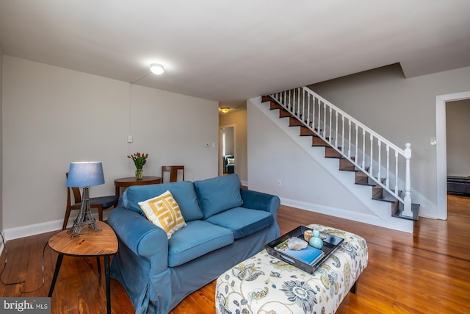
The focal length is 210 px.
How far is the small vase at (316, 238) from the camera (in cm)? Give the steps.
Edge pixels: (316, 229), (316, 248)
True span ≈ 13.7 cm
Span in the image = 248 - 229 = 19 px
Distance from the camera = focal length * true span / span in the image = 210 * 13.7 / 19 = 151.4 cm
